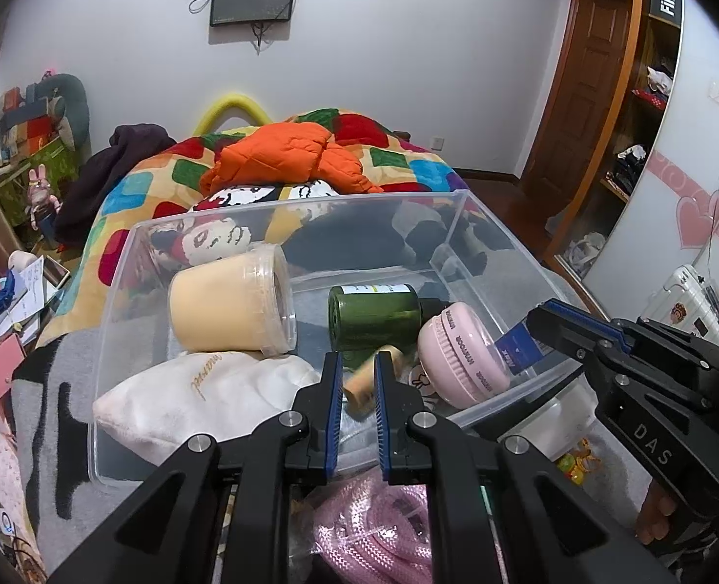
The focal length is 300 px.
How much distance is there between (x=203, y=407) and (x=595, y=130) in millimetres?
2300

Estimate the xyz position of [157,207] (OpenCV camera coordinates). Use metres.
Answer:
(-0.442, -0.182, 0.528)

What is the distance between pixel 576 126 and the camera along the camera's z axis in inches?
56.65

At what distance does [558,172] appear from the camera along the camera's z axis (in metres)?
1.726

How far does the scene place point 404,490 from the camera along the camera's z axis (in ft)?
0.399

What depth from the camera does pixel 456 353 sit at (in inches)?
5.63

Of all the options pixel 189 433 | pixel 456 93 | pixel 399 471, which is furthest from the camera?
pixel 456 93

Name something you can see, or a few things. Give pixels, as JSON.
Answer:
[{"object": "clear bin", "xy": [464, 215]}]

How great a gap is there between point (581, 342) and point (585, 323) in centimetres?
1.3

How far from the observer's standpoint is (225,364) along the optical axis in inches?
5.00

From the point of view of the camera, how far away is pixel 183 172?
1.982ft

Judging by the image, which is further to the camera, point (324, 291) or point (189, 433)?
point (324, 291)

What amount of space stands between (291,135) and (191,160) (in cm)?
44.5

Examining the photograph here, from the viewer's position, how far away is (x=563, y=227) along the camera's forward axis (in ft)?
4.003

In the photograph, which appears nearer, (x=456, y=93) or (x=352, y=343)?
(x=352, y=343)

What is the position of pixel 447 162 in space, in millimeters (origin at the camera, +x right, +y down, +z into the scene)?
(640, -940, 1966)

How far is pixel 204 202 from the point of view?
334mm

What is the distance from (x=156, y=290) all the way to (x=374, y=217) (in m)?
0.165
